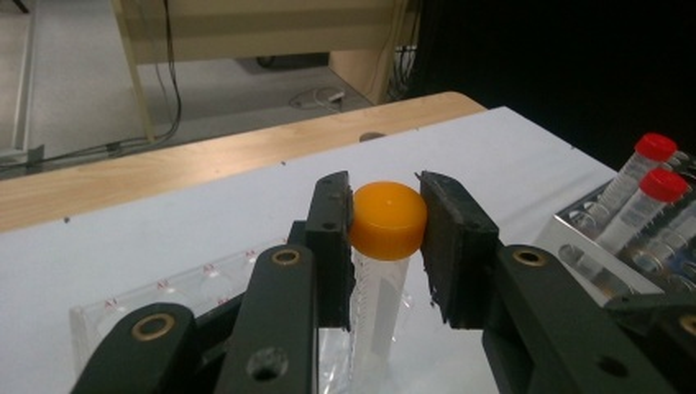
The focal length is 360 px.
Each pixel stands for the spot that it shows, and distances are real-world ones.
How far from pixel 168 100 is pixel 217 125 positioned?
34.2cm

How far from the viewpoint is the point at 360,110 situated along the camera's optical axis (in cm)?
55.3

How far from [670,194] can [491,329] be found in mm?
212

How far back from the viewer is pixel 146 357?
2.06 inches

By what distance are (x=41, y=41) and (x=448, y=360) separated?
2906 millimetres

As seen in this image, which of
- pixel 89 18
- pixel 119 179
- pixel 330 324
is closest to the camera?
pixel 330 324

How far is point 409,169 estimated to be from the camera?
1.368 feet

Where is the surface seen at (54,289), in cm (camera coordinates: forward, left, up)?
(25.2, 20.8, -6.6)

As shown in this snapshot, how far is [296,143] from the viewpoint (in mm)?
463

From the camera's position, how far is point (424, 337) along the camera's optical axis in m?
0.262

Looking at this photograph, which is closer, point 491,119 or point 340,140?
point 340,140

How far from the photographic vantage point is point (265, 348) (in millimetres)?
50

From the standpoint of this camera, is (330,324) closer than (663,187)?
Yes

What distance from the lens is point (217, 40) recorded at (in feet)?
4.480

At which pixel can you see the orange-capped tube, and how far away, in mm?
(386,222), 94 mm

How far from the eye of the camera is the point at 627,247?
25.5 cm

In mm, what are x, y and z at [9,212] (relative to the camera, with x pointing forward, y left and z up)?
(321, 307, -14)

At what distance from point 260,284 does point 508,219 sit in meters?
0.361
